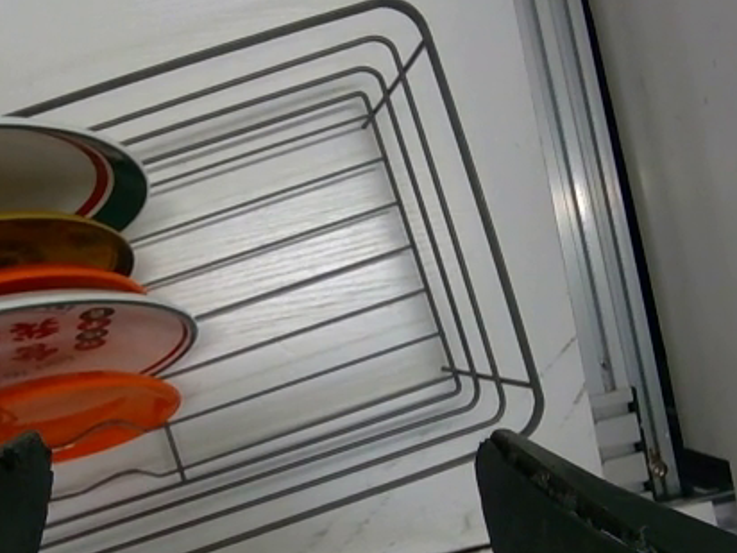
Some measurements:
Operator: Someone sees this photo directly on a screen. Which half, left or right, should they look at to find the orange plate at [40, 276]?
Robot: left
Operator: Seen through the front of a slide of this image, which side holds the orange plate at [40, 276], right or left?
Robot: left
